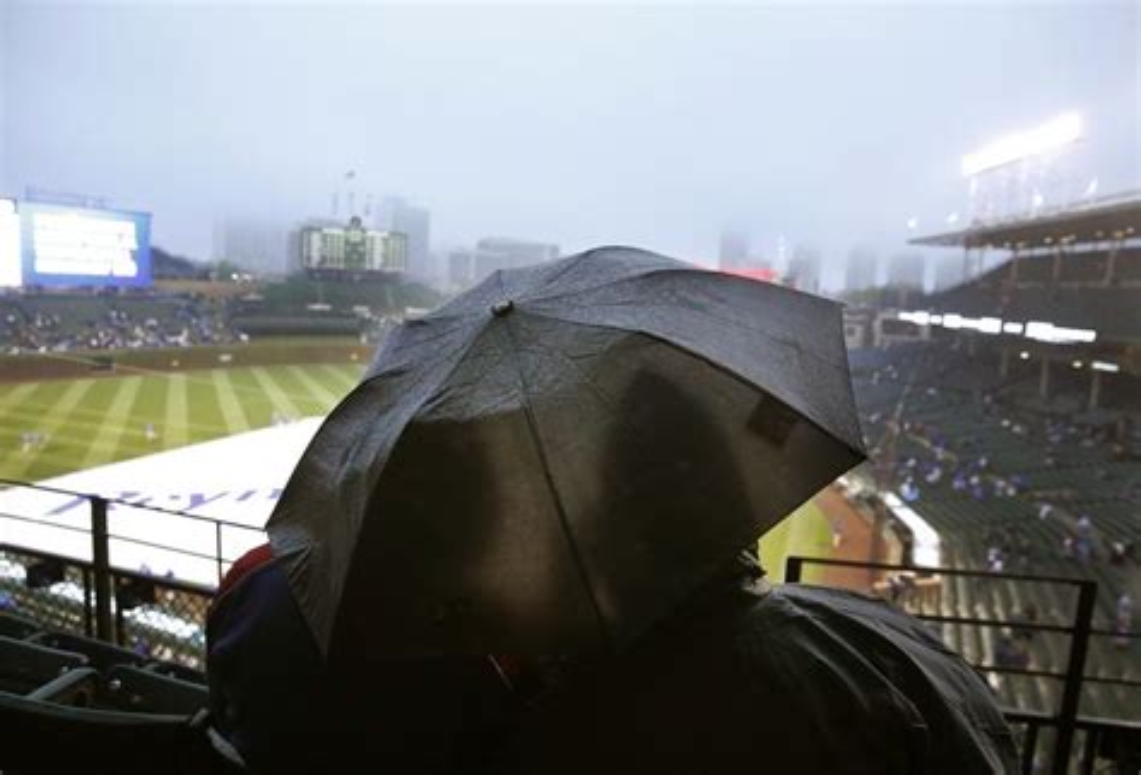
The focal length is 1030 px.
Prompt: How far away from the viewer does the umbrella rib at (x=716, y=367) sit? Tell me briefly.
Response: Around 1.55m.

Prompt: Please verify whether the lens is less than 3.3m from the black umbrella at (x=562, y=456).
Response: yes

Prompt: Is the gap between the camera and the point at (x=540, y=393) smaller than 4m?
Response: yes

Prompt: Give the depth of the point at (x=615, y=357) relative to the camera. Tell me briefly.
Response: Roughly 1.54m.

Prompt: How far is the point at (x=480, y=576) from where the picture was taken? Tell me briefly.
Response: 1.49m.

Prompt: The point at (x=598, y=456) — depth? Tell me briefly.
Response: Estimated at 1.50m.

